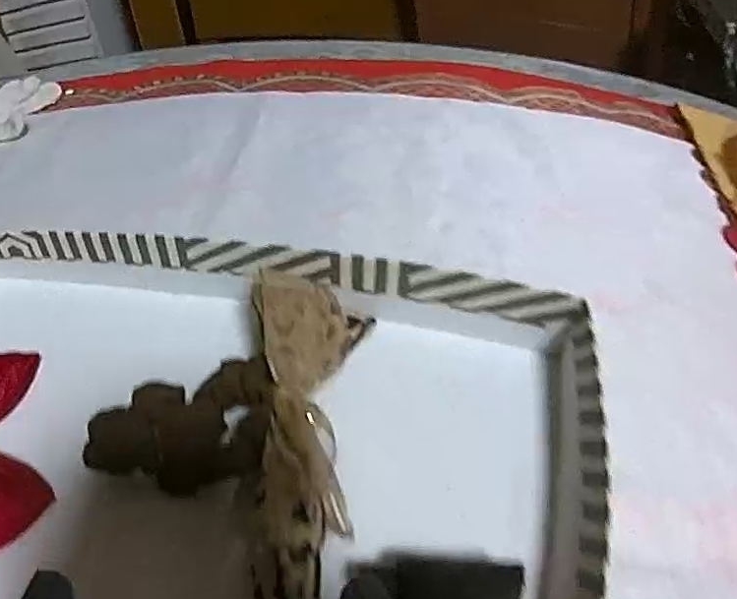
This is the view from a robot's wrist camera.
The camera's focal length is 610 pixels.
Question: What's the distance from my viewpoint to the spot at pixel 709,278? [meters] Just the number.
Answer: 0.326

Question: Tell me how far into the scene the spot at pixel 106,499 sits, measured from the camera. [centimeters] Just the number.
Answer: 20.7

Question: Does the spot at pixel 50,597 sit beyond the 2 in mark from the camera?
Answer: Yes.

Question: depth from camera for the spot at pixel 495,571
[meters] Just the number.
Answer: 0.171

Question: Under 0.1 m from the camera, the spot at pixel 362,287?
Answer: No.

